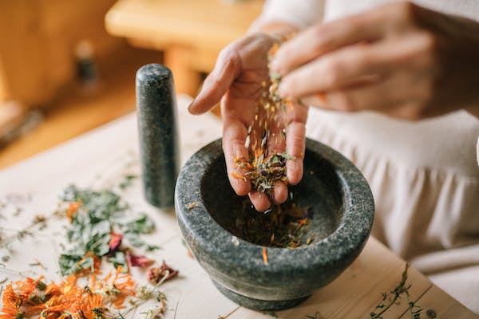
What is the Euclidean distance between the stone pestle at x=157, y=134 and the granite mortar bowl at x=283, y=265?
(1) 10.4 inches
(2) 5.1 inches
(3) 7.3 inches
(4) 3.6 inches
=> (3) 7.3 inches
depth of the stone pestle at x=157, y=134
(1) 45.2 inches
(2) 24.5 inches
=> (2) 24.5 inches
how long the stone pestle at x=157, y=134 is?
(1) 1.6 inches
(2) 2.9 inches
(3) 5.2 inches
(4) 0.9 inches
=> (3) 5.2 inches
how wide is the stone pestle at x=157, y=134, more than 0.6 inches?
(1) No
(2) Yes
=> (2) Yes
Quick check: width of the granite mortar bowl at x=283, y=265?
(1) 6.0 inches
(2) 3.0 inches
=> (1) 6.0 inches
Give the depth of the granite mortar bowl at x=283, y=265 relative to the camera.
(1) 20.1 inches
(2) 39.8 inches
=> (1) 20.1 inches
